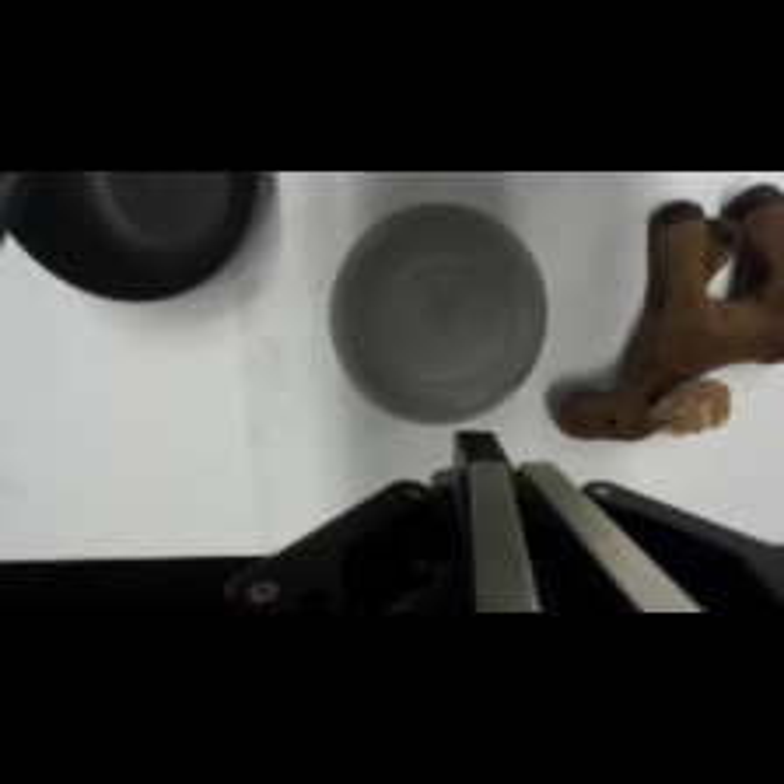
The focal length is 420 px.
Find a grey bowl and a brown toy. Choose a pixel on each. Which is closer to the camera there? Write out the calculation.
Grey bowl: at (439, 313), depth ≈ 28.9 cm
Brown toy: at (663, 386), depth ≈ 31.9 cm
Comparison: 28.9 < 31.9
Closer to the camera: grey bowl
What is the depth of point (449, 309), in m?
0.288
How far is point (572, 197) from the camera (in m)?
0.328
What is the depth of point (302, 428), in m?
0.373
